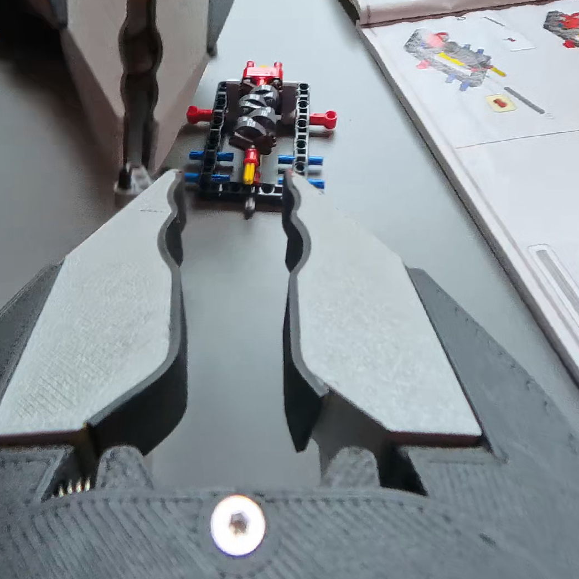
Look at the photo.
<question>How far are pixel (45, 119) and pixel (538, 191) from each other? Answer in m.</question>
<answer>Around 0.278 m, point to point.</answer>
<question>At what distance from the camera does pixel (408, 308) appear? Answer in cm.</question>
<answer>The depth is 8.9 cm.</answer>
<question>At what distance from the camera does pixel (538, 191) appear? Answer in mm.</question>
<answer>Pixel (538, 191) sits about 229 mm away.</answer>
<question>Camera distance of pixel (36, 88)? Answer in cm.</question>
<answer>I'd say 26.2 cm.</answer>
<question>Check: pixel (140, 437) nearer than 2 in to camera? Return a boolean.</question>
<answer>false</answer>
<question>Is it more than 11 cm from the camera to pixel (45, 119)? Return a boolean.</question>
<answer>true</answer>
